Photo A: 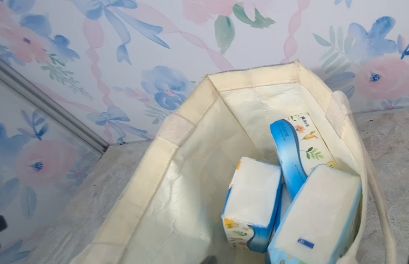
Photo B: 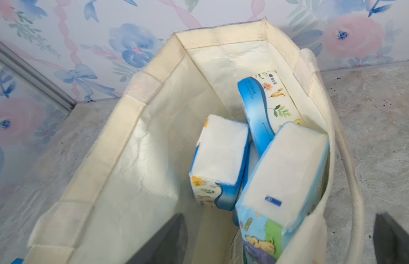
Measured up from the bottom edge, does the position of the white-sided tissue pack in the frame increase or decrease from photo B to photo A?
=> Decrease.
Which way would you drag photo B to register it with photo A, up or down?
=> Down.
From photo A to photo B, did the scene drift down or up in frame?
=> Up.
